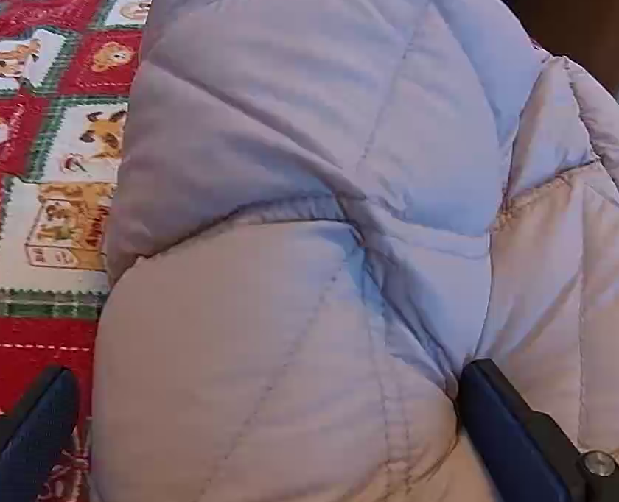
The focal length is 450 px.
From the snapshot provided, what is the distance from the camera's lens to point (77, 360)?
5.22 inches

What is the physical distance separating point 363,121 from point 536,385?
0.080 metres

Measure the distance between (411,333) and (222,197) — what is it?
0.051m

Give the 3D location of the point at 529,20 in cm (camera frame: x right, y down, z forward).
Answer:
(139.0, -139.0, 230.1)

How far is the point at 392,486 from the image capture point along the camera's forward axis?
0.085 m

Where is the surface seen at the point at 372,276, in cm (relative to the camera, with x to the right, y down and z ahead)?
(1.4, 0.6, 9.9)

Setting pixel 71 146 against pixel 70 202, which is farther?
pixel 71 146

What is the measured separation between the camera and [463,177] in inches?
4.27

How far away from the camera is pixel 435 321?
100 mm

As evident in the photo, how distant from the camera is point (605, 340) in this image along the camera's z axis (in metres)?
0.104

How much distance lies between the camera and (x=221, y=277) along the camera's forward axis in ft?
0.299

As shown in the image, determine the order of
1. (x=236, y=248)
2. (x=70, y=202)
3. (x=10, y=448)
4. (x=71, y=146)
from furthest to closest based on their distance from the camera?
1. (x=71, y=146)
2. (x=70, y=202)
3. (x=236, y=248)
4. (x=10, y=448)

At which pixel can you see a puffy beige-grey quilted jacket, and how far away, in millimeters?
(334, 171), 94 millimeters

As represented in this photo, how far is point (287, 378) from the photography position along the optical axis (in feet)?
0.284

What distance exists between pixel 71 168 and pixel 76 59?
121mm

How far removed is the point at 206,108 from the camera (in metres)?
0.095

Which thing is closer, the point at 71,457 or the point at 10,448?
the point at 10,448
